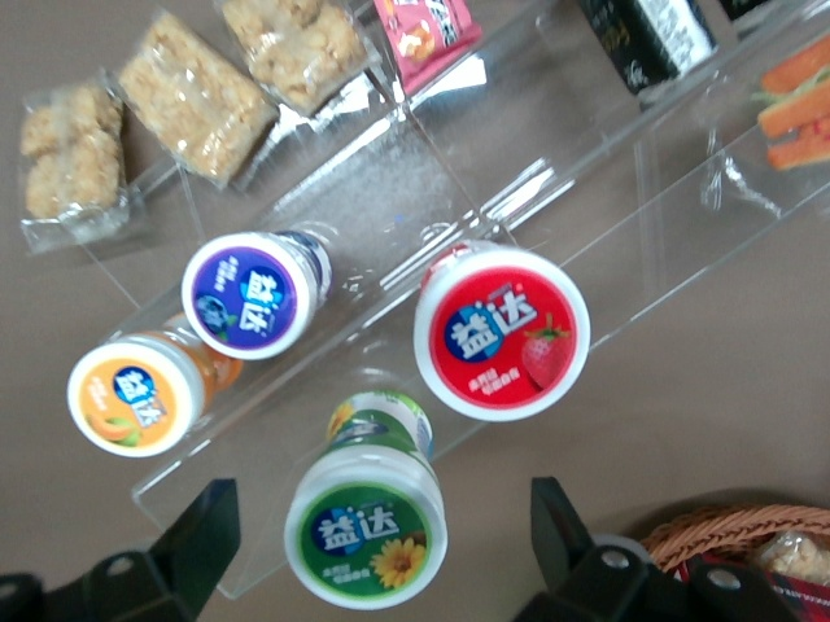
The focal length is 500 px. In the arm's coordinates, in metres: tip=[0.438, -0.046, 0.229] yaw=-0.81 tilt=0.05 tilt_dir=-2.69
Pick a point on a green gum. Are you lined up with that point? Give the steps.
Green gum: at (367, 524)
Where the gripper would land: (392, 462)
Gap right in the picture ≈ -0.009 m
Gap up in the picture ≈ -0.019 m
Picture right, in the arm's axes = (cos(yaw), sin(yaw)) = (cos(-0.81), sin(-0.81)) = (0.689, -0.724)
Picture up, in the arm's axes = (-sin(yaw), cos(yaw)) = (0.724, 0.689)
Move = gap right × picture right + gap up × picture up = -0.009 × (0.689, -0.724) + (-0.019) × (0.724, 0.689) = (-0.020, -0.007) m
New position = tip + move = (0.438, -0.046) + (-0.020, -0.007) = (0.418, -0.053) m
Distance to move = √((-0.020)² + (-0.007)²) = 0.021 m
Lined up (within 0.02 m)? 0.021 ≥ 0.02, so no
